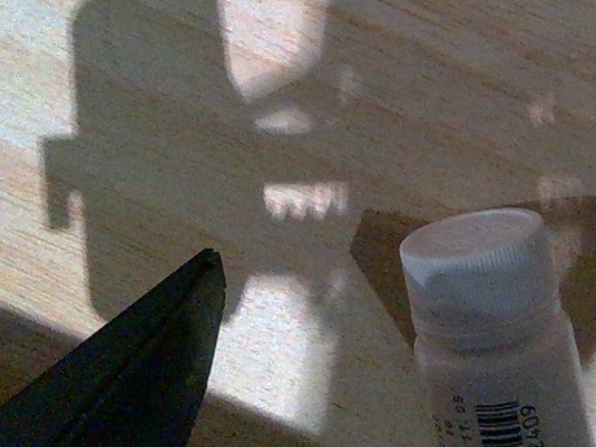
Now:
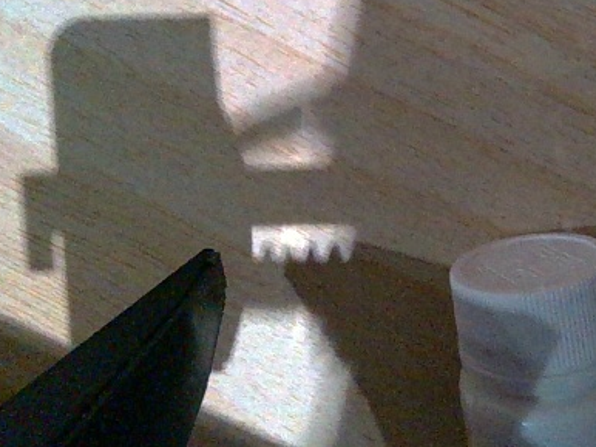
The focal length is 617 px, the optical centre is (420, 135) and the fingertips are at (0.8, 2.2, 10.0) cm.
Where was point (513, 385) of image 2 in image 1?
[456, 341]
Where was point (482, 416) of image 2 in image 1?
[433, 372]
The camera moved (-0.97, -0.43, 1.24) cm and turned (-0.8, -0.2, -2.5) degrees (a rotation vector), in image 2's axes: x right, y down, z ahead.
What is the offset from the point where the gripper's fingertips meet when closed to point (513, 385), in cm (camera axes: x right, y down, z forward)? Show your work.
Match in image 1: (456, 341)
Lens distortion: small
With the camera's turn undone = (456, 341) rotated by (0.8, 0.2, 2.5) degrees = (449, 333)
Shift in x = 449 − 513 = -64 px
Pixels from centre = 449 − 420 = 29 px
Depth = (focal length × move right − pixels from centre × move ahead) ÷ shift = (617 × (-0.97) − 29 × 1.24) ÷ (-64) = (-598.49 − 35.96) ÷ (-64) = -634.45 ÷ (-64) = 9.9 cm
Right of the camera = (x − centre x) × depth ÷ focal length = (513 − 420) × 9.9 ÷ 617 = 1.5 cm
Down from the camera = (y − centre y) × depth ÷ focal length = (385 − 135) × 9.9 ÷ 617 = 4.0 cm
From the fingertips = (right, down, depth) − fingertips = (1.5, 4.0, 9.9) − (0.8, 2.2, 10.0) = (0.7, 1.8, -0.1) cm
Between the fingers? maybe
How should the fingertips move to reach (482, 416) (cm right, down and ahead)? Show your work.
Match in image 1: (433, 372)
Lens distortion: small
With the camera's turn undone = (433, 372) rotated by (0.8, 0.2, 2.5) degrees = (425, 363)
Shift in x = 425 − 482 = -57 px
Pixels from centre = 425 − 420 = 5 px
Depth = (focal length × move right − pixels from centre × move ahead) ÷ shift = (617 × (-0.97) − 5 × 1.24) ÷ (-57) = (-598.49 − 6.2) ÷ (-57) = -604.69 ÷ (-57) = 10.6 cm
Right of the camera = (x − centre x) × depth ÷ focal length = (482 − 420) × 10.6 ÷ 617 = 1.1 cm
Down from the camera = (y − centre y) × depth ÷ focal length = (416 − 135) × 10.6 ÷ 617 = 4.8 cm
From the fingertips = (right, down, depth) − fingertips = (1.1, 4.8, 10.6) − (0.8, 2.2, 10.0) = (0.3, 2.6, 0.6) cm
Between the fingers? no
